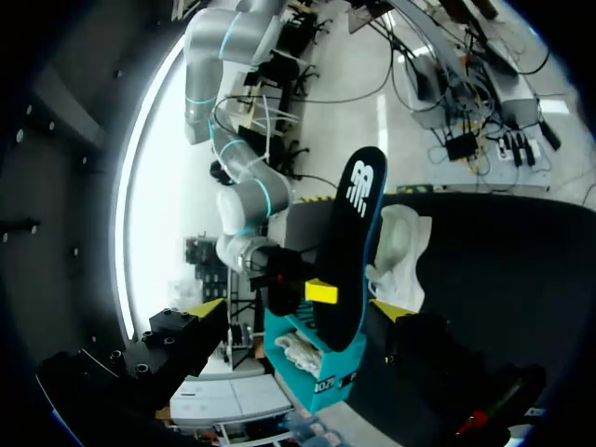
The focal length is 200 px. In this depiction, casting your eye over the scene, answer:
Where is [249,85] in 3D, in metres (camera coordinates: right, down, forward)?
(-0.811, -2.336, 2.514)

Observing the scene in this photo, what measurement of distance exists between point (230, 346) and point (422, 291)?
3.344 m

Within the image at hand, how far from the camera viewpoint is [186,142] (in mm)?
2539

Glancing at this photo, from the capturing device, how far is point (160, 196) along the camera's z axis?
243.1 centimetres

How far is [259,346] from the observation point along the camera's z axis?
8.916 feet

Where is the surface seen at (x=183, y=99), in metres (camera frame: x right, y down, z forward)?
(-1.940, -2.185, 2.366)

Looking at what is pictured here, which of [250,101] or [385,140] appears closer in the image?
[385,140]

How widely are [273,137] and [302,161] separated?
1066 mm

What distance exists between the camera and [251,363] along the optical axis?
3020 millimetres

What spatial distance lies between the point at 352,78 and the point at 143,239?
3601mm

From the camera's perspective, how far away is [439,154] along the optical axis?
861mm

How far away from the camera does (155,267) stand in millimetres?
2465

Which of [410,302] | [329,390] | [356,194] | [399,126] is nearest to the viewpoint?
[356,194]

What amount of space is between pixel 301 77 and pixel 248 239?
327.7 cm

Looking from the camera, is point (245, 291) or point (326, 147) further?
point (245, 291)

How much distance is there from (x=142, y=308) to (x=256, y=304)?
212.3cm

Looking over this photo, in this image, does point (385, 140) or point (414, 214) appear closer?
point (414, 214)

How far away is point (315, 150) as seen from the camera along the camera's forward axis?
2.265 meters

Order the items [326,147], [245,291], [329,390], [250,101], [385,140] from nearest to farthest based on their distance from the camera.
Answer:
[329,390]
[385,140]
[326,147]
[250,101]
[245,291]

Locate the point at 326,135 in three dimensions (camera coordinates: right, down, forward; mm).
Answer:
(319, -1077, 2087)

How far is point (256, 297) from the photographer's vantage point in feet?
10.639

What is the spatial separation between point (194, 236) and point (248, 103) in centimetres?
225.6

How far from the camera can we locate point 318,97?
227.3 centimetres
